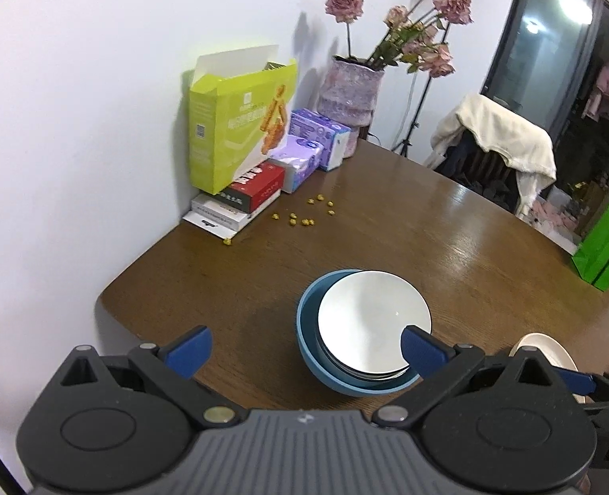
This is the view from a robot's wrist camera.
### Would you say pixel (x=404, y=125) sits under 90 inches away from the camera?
yes

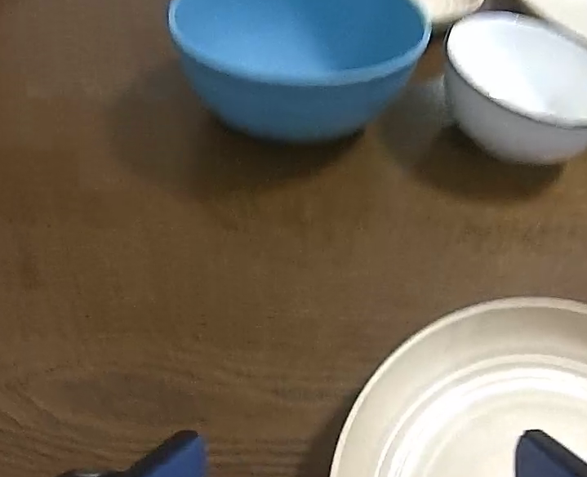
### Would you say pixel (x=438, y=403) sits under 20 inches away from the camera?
yes

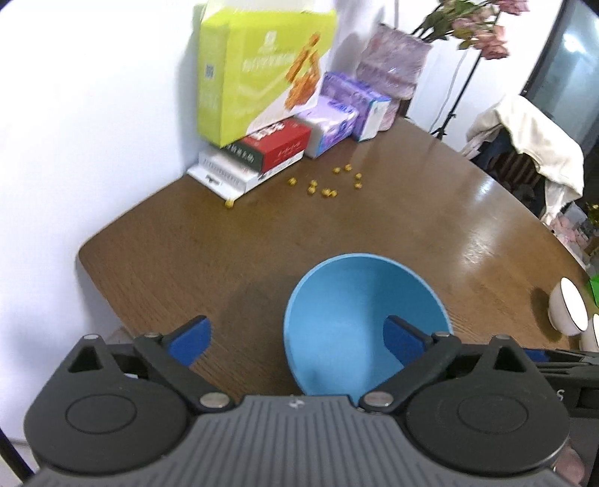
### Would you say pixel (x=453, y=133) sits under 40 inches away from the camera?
no

